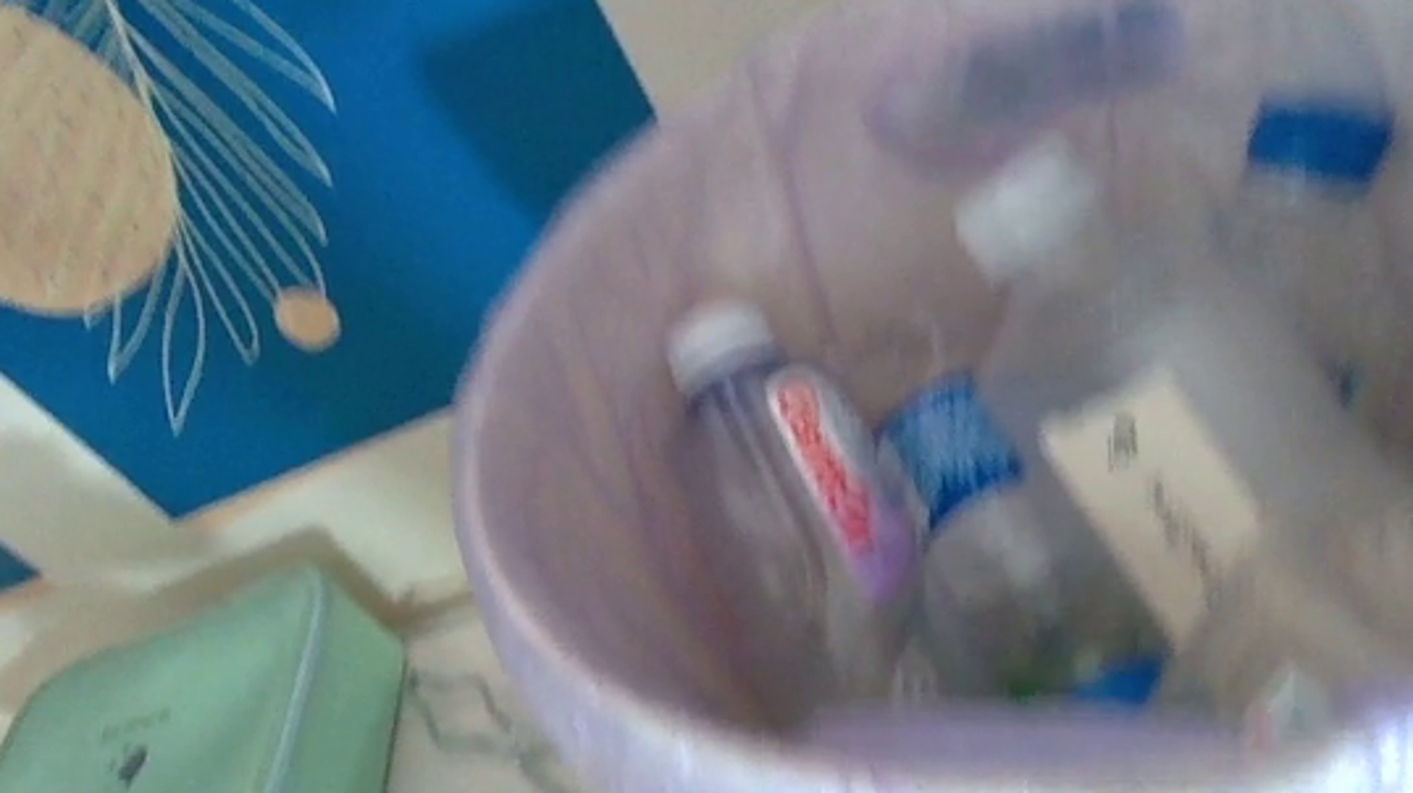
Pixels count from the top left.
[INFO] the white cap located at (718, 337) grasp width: 0.030 m.
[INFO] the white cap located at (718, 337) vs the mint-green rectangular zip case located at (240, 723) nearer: The white cap.
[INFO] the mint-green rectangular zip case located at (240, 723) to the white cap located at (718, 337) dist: 0.406 m.
